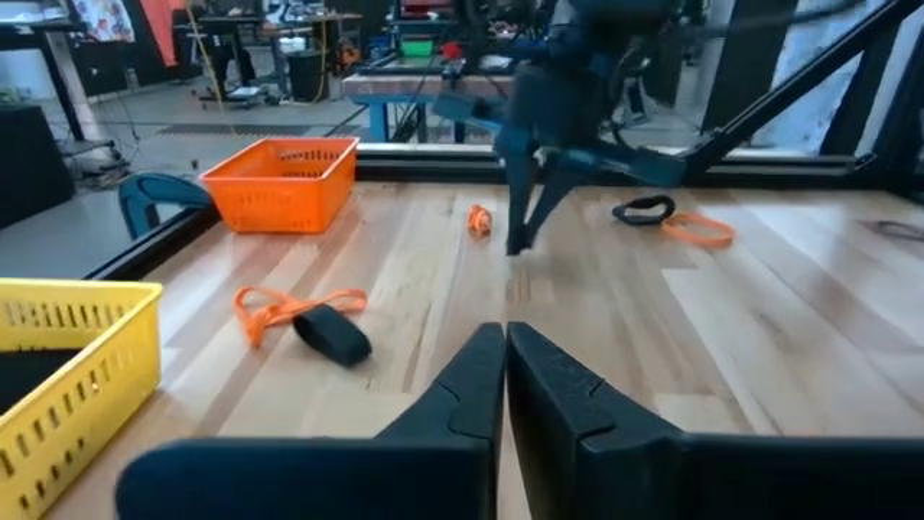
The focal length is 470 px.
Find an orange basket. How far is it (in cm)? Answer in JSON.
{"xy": [280, 187], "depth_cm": 40.4}
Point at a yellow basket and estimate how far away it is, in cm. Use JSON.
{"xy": [59, 315], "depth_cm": 24.8}
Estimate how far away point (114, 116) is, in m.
4.270
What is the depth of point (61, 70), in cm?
360.0
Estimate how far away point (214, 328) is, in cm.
30.7
